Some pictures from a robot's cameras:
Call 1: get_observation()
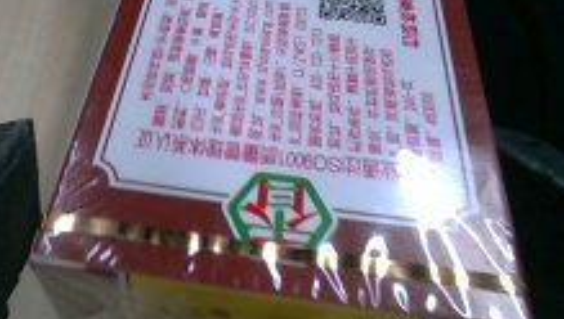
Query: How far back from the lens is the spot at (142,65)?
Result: 7.3 cm
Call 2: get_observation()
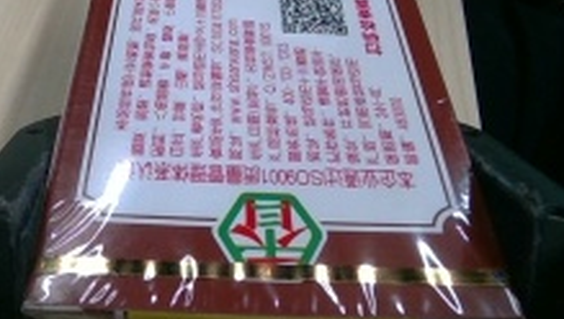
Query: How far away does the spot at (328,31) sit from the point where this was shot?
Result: 9.1 cm
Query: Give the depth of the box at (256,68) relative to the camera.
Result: 8.5 cm
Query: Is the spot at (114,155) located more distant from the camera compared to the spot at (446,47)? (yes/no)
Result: no
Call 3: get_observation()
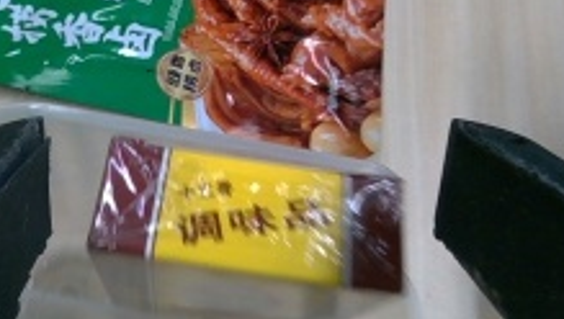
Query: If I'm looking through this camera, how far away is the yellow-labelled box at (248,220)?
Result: 10.9 cm
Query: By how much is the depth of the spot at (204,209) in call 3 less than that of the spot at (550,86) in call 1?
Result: 20.6 cm
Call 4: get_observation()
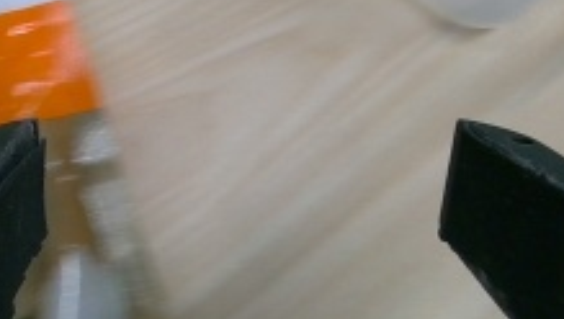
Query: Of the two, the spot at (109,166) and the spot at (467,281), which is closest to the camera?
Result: the spot at (109,166)
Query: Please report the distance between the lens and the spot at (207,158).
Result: 18.6 cm
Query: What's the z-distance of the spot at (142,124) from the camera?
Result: 18.7 cm
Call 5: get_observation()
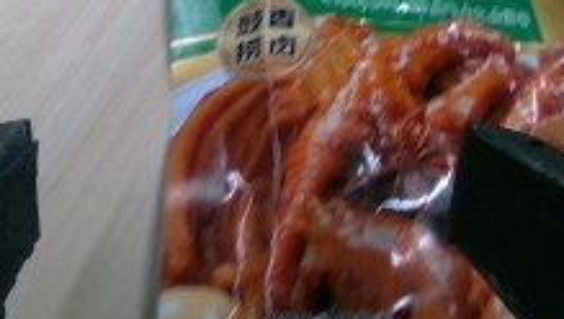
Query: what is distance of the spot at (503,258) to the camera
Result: 9.1 cm
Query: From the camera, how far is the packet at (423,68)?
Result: 15.0 cm
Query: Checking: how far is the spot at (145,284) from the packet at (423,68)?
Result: 8.8 cm
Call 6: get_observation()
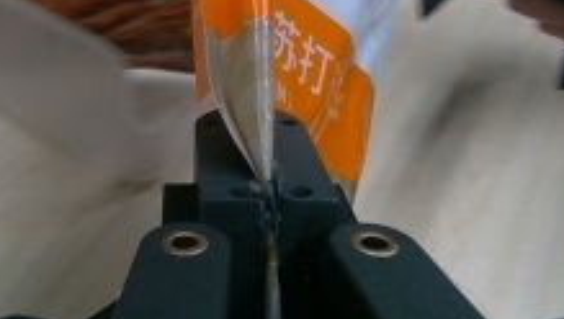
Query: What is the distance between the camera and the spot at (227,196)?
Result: 8.3 cm
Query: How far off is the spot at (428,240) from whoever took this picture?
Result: 31.1 cm
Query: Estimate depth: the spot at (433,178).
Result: 34.3 cm
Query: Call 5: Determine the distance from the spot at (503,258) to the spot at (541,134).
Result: 7.4 cm
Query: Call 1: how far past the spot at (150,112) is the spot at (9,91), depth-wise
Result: 8.7 cm
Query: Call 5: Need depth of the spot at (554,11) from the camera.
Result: 17.1 cm
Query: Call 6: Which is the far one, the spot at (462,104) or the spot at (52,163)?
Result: the spot at (462,104)
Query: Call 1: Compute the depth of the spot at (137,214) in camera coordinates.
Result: 6.1 cm
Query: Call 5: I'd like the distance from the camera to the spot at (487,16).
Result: 16.3 cm
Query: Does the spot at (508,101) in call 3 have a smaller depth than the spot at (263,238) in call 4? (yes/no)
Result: no
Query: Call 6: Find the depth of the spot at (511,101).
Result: 41.6 cm
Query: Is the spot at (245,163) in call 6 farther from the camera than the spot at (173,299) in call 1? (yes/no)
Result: yes
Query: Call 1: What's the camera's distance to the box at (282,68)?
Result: 7.6 cm
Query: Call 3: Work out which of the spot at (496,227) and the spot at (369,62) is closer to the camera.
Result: the spot at (496,227)
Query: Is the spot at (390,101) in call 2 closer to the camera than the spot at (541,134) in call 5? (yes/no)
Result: yes
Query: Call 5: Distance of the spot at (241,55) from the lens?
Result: 14.6 cm
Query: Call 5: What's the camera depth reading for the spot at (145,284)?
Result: 12.5 cm
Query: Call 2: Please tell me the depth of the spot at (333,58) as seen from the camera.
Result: 8.9 cm
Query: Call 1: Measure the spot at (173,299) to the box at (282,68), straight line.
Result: 3.3 cm
